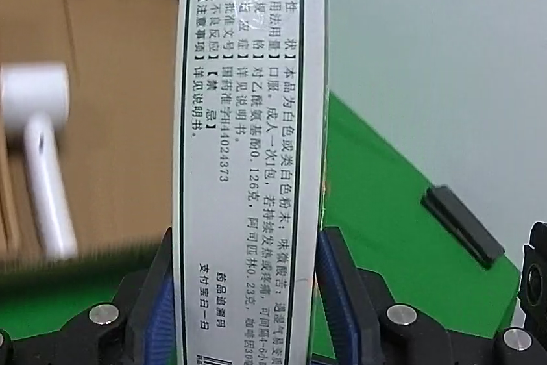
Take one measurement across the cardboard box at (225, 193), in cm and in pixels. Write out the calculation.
Physical span: about 3.4 cm
Endpoints: (174, 192), (320, 195)
Span in the image = sqrt((320 - 174)^2 + (195 - 192)^2) = 146 px
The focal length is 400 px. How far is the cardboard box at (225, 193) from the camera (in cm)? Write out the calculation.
Distance from the camera = focal length * physical span / span in the image = 400 * 3.4 / 146 = 9.3 cm
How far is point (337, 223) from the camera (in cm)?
45.5
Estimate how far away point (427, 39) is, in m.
0.699
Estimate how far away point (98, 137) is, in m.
0.334
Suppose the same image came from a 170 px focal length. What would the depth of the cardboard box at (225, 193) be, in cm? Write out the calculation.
Distance from the camera = focal length * physical span / span in the image = 170 * 3.4 / 146 = 4.0 cm
